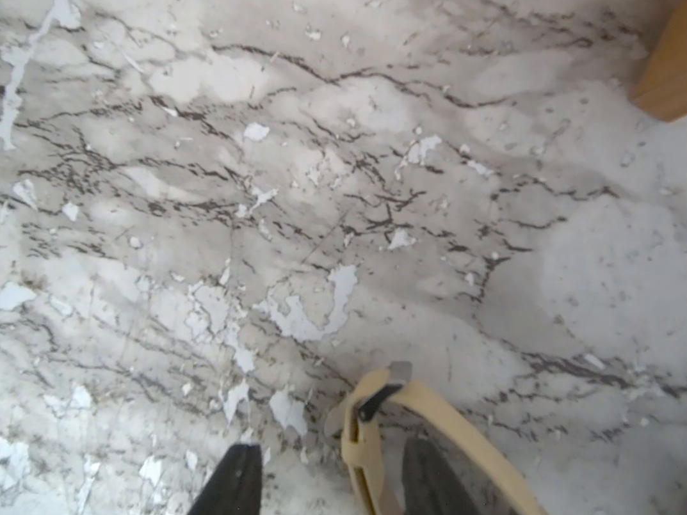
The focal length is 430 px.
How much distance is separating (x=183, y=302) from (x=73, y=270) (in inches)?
1.24

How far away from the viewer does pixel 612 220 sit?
131 mm

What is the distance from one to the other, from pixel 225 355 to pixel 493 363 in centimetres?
7.6

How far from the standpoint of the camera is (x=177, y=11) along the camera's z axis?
0.384 ft

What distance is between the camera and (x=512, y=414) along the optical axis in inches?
5.06

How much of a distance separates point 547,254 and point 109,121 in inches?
5.13

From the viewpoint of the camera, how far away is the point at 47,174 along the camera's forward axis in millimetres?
114

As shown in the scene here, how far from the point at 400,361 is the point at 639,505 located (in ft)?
0.259

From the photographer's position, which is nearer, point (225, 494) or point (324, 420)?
point (225, 494)

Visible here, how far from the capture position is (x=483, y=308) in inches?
5.02

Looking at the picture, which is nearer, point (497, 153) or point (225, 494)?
point (225, 494)

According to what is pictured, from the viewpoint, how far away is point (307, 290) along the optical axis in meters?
0.122

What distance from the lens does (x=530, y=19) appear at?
0.128 meters

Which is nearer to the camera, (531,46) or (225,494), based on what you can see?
(225,494)

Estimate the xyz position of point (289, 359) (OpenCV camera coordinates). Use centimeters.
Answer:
(-1.5, 2.6, 12.2)

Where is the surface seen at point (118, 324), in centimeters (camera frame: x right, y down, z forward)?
(-6.2, 1.7, 11.7)

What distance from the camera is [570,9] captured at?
12.9cm

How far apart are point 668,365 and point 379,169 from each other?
0.099 meters

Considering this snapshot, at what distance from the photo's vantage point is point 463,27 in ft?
0.413

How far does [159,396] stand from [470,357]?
88 mm

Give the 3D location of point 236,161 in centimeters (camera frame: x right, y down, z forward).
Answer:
(-3.1, -2.6, 12.0)
